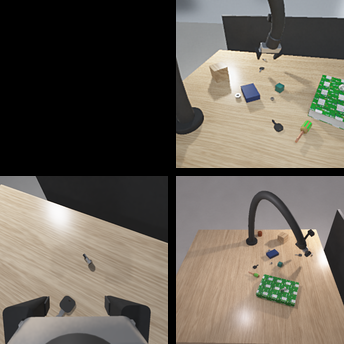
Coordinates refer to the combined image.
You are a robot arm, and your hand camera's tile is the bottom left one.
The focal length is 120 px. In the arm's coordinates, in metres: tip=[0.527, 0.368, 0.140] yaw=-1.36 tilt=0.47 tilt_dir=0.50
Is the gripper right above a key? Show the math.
Key: at (66, 305)
Where the gripper would land: (81, 300)
Offset right in the picture ≈ -0.025 m
Offset up in the picture ≈ -0.008 m
Picture right, in the arm's axes = (cos(yaw), sin(yaw)) = (cos(-1.36), sin(-1.36)) = (0.209, -0.978)
Picture up, in the arm's axes = (-sin(yaw), cos(yaw)) = (0.978, 0.209)
Move = offset right × picture right + offset up × picture up = -0.025 × (0.209, -0.978) + (-0.008) × (0.978, 0.209) = (-0.013, 0.023) m
New position = tip + move = (0.527, 0.368) + (-0.013, 0.023) = (0.514, 0.391) m
Distance to move = √((-0.013)² + 0.023²) = 0.026 m
Lined up (within 0.02 m)? 0.026 ≥ 0.02, so no
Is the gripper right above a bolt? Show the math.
Bolt: at (87, 259)
Where the gripper would land: (81, 300)
Offset right in the picture ≈ 0.014 m
Offset up in the picture ≈ 0.071 m
Picture right, in the arm's axes = (cos(yaw), sin(yaw)) = (cos(-1.36), sin(-1.36)) = (0.209, -0.978)
Picture up, in the arm's axes = (-sin(yaw), cos(yaw)) = (0.978, 0.209)
Move = offset right × picture right + offset up × picture up = 0.014 × (0.209, -0.978) + 0.071 × (0.978, 0.209) = (0.072, 0.001) m
New position = tip + move = (0.527, 0.368) + (0.072, 0.001) = (0.599, 0.369) m
Distance to move = √(0.072² + 0.001²) = 0.072 m
Lined up (within 0.02 m)? 0.072 ≥ 0.02, so no
